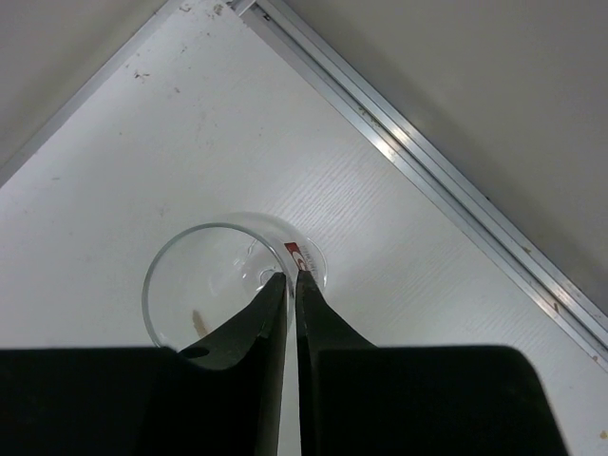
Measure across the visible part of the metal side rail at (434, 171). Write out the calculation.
Physical span: about 3.8 cm
Endpoints: (418, 188), (446, 159)
Span in the image = sqrt((446 - 418)^2 + (188 - 159)^2) = 40 px
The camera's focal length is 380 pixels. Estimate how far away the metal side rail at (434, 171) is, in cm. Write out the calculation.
Depth = focal length * physical span / span in the image = 380 * 3.8 / 40 = 36.1 cm
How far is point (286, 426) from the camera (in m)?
0.061
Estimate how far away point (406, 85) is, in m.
0.308
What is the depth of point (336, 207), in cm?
34.4
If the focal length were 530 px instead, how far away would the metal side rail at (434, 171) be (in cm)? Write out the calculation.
Depth = focal length * physical span / span in the image = 530 * 3.8 / 40 = 50.4 cm
